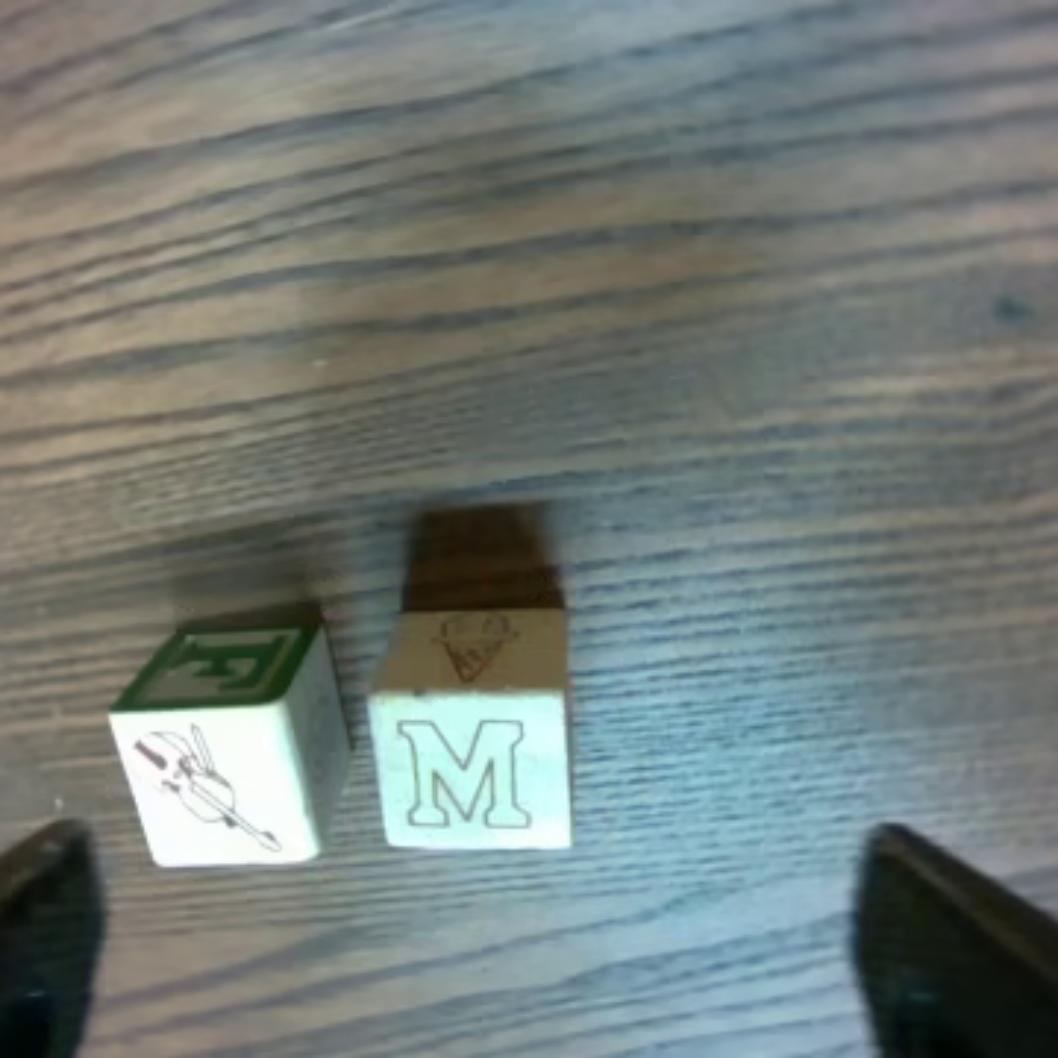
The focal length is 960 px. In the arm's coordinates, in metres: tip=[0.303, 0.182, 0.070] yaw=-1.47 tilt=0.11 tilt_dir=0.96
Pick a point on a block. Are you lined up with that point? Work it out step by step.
Block: pixel (471, 686)
Where the gripper would land: (511, 568)
Error right in the picture ≈ -0.004 m
Error up in the picture ≈ -0.008 m
Picture right, in the arm's axes = (cos(yaw), sin(yaw)) = (cos(-1.47), sin(-1.47)) = (0.101, -0.995)
Picture up, in the arm's axes = (-sin(yaw), cos(yaw)) = (0.995, 0.101)
Move = error right * picture right + error up * picture up = -0.004 * (0.101, -0.995) + (-0.008) * (0.995, 0.101) = (-0.008, 0.003) m
Target = tip + move = (0.303, 0.182) + (-0.008, 0.003) = (0.295, 0.185) m
Length of the move = sqrt((-0.008)^2 + 0.003^2) = 0.009 m
Lined up (within 0.02 m)? 0.009 < 0.02, so yes
